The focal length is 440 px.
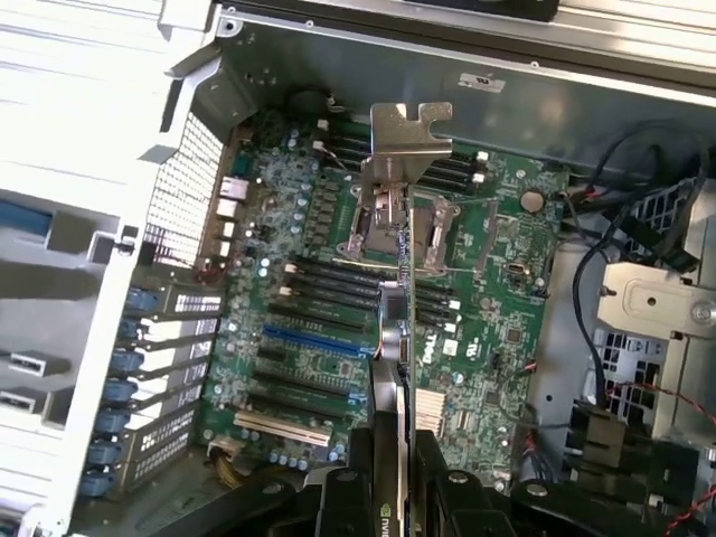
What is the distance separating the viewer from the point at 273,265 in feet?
1.34

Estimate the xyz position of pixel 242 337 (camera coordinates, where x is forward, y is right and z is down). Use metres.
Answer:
(0.406, -0.106, 0.059)

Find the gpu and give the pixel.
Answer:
(402, 291)

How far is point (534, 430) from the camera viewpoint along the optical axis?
38.6 cm

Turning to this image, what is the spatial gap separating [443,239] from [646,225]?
0.531ft

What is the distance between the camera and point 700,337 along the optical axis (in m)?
0.30

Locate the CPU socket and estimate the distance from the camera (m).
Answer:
(443, 234), 0.394 m

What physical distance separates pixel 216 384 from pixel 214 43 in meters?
0.28

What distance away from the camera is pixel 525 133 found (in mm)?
358

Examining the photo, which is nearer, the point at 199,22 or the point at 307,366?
the point at 199,22

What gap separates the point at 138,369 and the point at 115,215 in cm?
21.1

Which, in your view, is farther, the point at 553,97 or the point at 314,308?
the point at 314,308

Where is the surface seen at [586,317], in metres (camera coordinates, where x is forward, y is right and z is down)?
(0.382, 0.201, 0.038)

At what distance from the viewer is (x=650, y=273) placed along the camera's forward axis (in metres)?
0.30

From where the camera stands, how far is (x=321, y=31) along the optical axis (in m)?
0.27

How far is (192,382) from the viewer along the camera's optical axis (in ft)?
1.24

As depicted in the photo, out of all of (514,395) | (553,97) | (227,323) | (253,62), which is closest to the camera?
(553,97)

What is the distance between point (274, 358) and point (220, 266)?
0.312 feet

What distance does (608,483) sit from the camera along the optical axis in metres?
0.30
